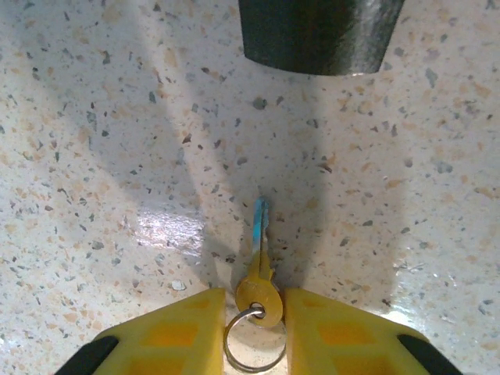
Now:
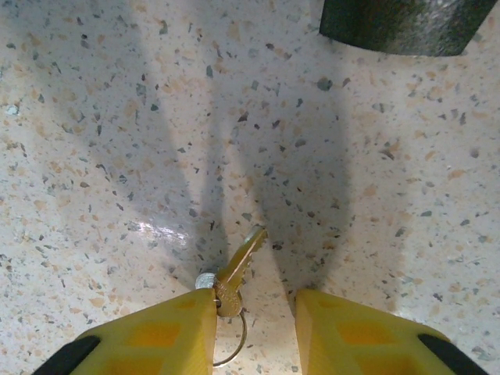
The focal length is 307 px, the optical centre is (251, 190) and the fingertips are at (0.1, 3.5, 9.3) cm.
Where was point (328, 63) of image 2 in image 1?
[261, 83]
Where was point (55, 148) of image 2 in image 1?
[18, 175]
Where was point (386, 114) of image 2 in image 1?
[320, 129]
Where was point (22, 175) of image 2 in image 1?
out of view
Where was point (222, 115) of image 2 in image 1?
[167, 137]
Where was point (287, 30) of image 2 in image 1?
[219, 53]
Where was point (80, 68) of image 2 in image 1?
[34, 99]
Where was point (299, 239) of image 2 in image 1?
[250, 252]
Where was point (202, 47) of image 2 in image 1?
[143, 74]
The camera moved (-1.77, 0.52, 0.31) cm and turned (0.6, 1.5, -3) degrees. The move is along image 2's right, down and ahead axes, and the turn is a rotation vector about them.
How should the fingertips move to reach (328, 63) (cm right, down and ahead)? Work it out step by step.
In image 1: (261, 83)
Lens distortion: small
Corrected for the turn = (261, 83) rotated by (-0.6, -1.5, 3) degrees = (258, 87)
Shift in x = 258 - 328 = -70 px
Pixels from centre = 258 - 251 = 7 px
Depth = (focal length × move right - pixels from centre × move ahead) / shift = (307 × (-1.77) - 7 × 0.31) / (-70) = (-543.39 - 2.17) / (-70) = -545.56 / (-70) = 7.8 cm
Right of the camera = (x - centre x) × depth / focal length = (328 - 251) × 7.8 / 307 = 2.0 cm
Down from the camera = (y - centre y) × depth / focal length = (63 - 190) × 7.8 / 307 = -3.2 cm
From the fingertips = (right, down, depth) - fingertips = (2.0, -3.2, 7.8) - (0.1, 3.5, 9.3) = (1.9, -6.7, -1.5) cm
Would closing now pinch that exact spot? no
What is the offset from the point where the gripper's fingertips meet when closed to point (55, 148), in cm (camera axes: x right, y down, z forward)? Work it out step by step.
In image 1: (18, 175)
Lens distortion: small
Corrected for the turn = (18, 175) rotated by (-0.6, -1.5, 3) degrees = (6, 165)
Shift in x = 6 - 55 = -49 px
Pixels from centre = 6 - 251 = -245 px
Depth = (focal length × move right - pixels from centre × move ahead) / shift = (307 × (-1.77) - (-245) × 0.31) / (-49) = (-543.39 - (-75.95)) / (-49) = -467.44 / (-49) = 9.5 cm
Right of the camera = (x - centre x) × depth / focal length = (55 - 251) × 9.5 / 307 = -6.1 cm
Down from the camera = (y - centre y) × depth / focal length = (148 - 190) × 9.5 / 307 = -1.3 cm
From the fingertips = (right, down, depth) - fingertips = (-6.1, -1.3, 9.5) - (0.1, 3.5, 9.3) = (-6.2, -4.8, 0.2) cm
Would closing now pinch that exact spot? no
